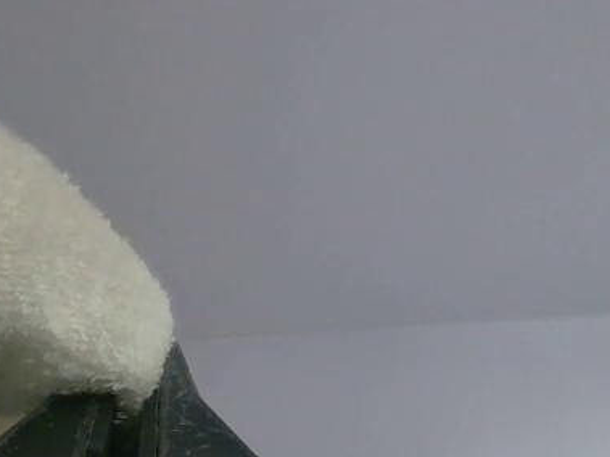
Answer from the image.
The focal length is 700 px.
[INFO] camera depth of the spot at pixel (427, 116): 522 mm.
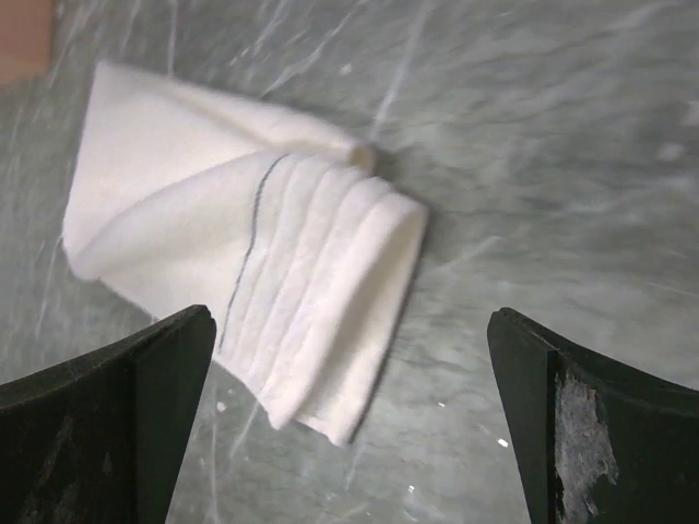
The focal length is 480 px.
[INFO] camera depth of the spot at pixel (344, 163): 228 mm.
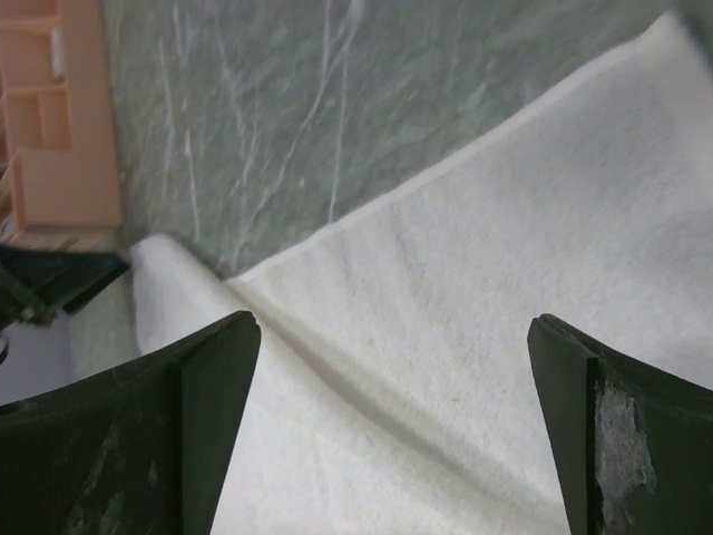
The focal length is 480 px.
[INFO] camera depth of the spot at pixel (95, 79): 581 mm.
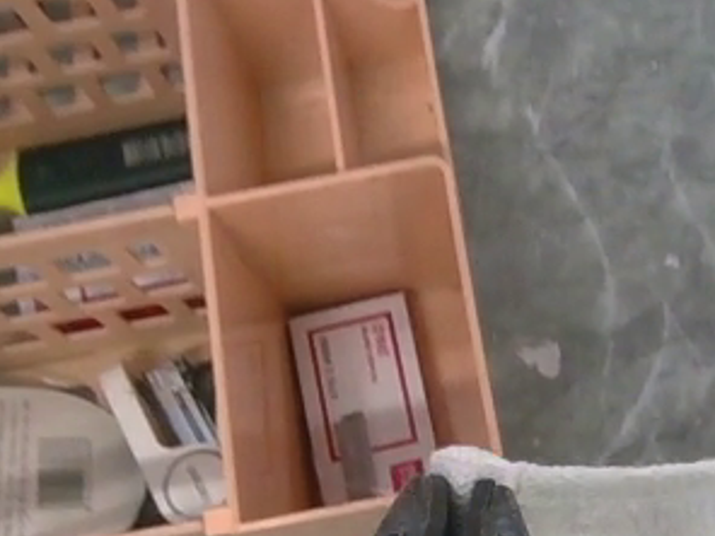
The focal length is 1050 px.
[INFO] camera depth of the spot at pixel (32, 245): 281 mm.
